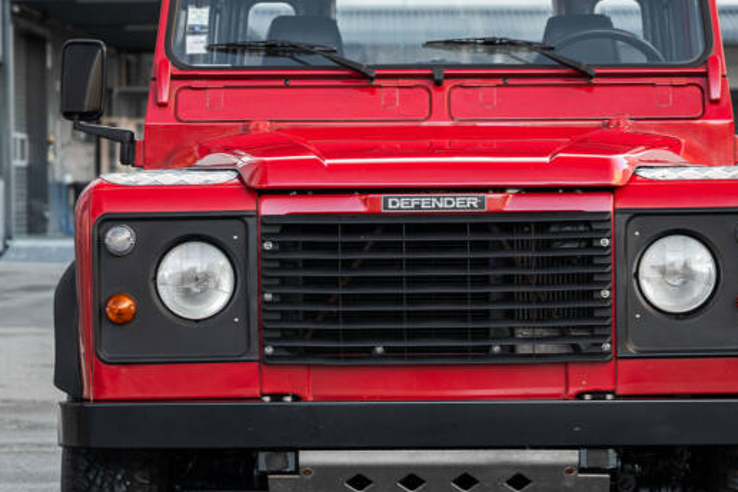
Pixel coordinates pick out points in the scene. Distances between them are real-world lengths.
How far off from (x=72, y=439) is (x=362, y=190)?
1018mm

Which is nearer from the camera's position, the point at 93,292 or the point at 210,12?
the point at 93,292

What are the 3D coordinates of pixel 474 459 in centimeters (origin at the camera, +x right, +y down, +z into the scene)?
(27, 56, 489)

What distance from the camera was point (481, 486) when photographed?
16.0 ft

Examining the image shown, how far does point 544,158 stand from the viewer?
17.4 ft

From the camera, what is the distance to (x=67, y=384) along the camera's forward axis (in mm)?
5201

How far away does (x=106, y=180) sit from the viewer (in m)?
5.16

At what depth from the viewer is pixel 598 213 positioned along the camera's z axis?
4.95 m

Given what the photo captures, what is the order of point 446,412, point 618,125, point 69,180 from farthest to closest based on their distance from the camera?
point 69,180
point 618,125
point 446,412

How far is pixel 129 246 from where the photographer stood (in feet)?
16.5

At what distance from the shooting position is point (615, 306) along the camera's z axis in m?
4.98

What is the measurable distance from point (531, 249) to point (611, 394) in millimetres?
439

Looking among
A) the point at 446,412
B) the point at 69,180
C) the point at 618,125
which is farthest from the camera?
the point at 69,180

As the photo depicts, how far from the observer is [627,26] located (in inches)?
256

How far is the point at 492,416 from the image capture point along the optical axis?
4.89m

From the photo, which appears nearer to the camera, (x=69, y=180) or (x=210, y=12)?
(x=210, y=12)

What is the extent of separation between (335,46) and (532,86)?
69cm

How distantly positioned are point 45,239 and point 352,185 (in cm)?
2956

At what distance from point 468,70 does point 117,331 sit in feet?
6.15

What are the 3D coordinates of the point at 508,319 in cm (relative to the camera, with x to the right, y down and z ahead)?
(37, 20, 503)

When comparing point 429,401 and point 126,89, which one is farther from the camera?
point 126,89

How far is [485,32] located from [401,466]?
218 cm

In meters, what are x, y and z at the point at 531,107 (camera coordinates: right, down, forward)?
(0.55, -0.46, 6.34)
